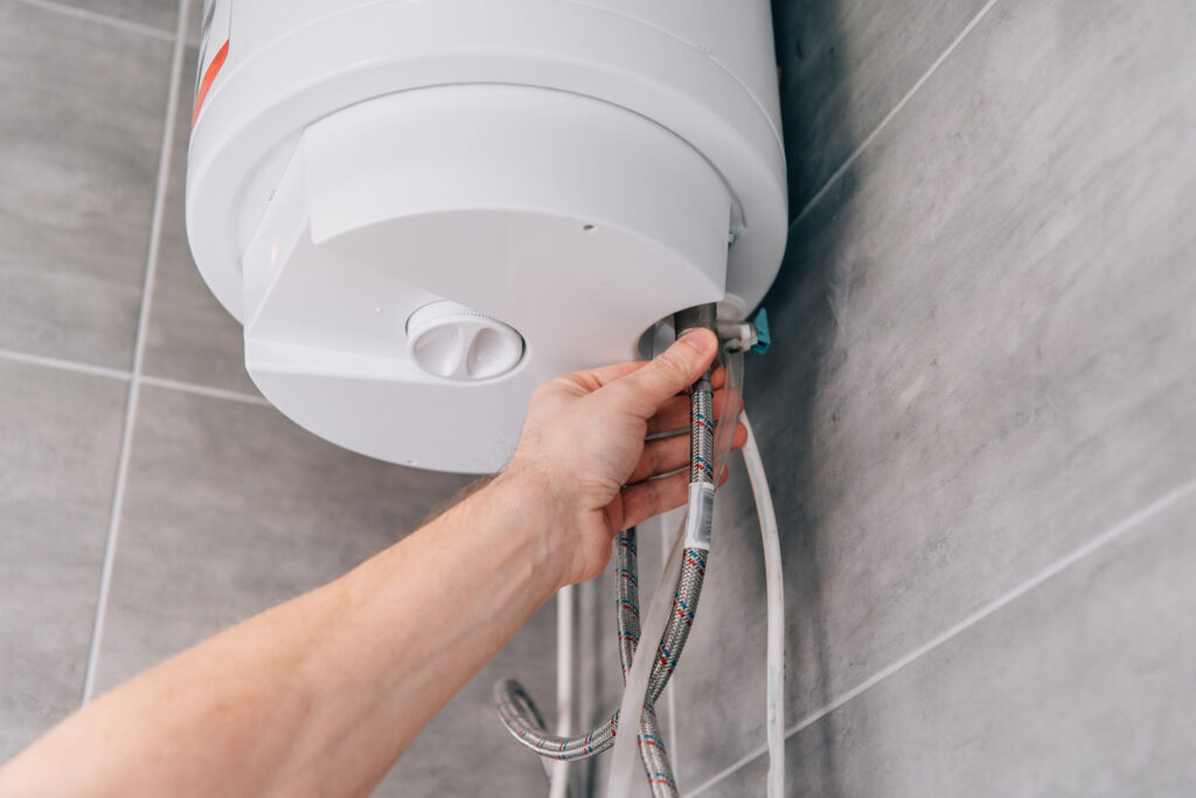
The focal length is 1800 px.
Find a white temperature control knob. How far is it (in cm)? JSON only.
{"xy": [460, 342], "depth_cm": 99.0}
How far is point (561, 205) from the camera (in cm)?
89.1
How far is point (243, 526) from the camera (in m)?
1.180
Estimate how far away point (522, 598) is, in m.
0.936
